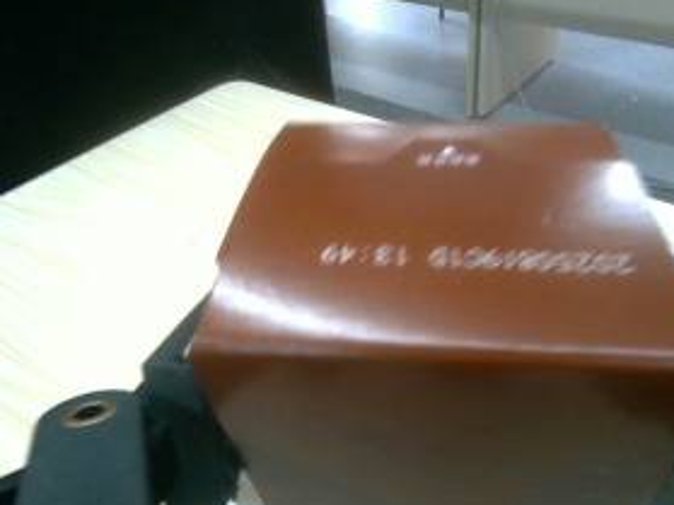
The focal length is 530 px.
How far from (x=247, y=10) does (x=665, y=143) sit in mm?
1245

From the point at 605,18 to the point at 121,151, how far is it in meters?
1.292

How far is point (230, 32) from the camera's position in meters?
1.405

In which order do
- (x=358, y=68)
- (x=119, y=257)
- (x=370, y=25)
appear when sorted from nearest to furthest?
1. (x=119, y=257)
2. (x=358, y=68)
3. (x=370, y=25)

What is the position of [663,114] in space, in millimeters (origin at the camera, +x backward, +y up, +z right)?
(-1597, 448, 1057)

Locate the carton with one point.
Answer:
[452,276]

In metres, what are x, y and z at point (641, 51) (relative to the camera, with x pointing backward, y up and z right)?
(-1.940, 0.786, 1.190)

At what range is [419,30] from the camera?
7.686ft

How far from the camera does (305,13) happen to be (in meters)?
1.262

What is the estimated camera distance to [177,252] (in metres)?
0.373

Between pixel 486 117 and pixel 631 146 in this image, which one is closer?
pixel 631 146

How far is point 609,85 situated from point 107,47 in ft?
5.171

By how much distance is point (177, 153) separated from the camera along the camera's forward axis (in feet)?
1.564

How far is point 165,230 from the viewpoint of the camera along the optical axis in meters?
0.394

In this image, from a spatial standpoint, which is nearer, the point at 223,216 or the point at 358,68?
the point at 223,216

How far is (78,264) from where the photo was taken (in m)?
0.379

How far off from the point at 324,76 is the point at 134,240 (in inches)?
41.84

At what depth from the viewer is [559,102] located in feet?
5.657
